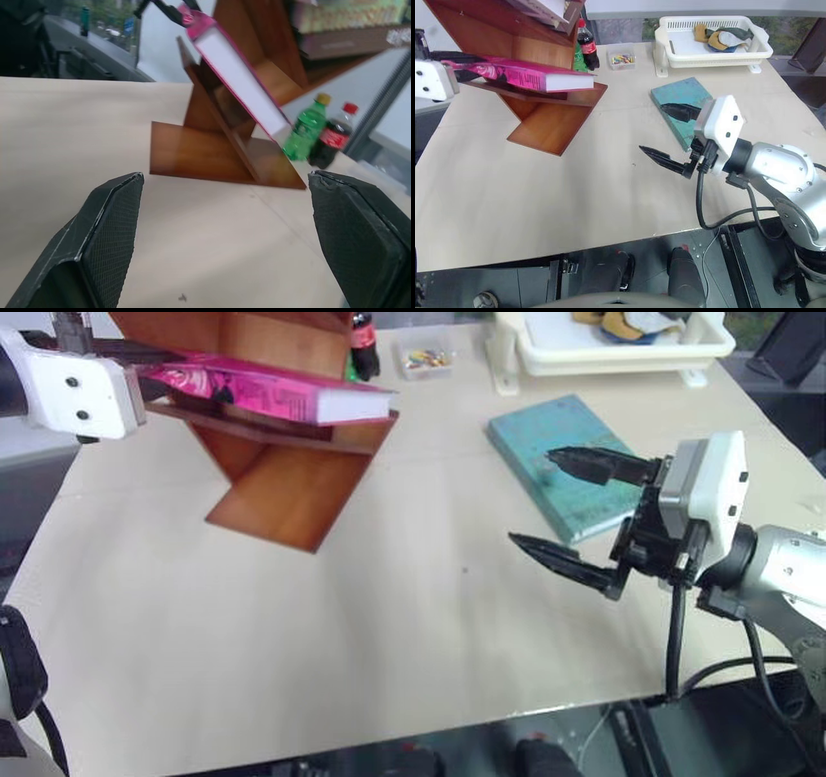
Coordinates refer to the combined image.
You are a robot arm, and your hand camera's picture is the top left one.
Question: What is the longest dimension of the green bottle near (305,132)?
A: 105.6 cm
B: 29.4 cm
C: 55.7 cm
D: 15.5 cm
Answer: D: 15.5 cm

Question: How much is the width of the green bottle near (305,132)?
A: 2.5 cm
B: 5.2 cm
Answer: B: 5.2 cm

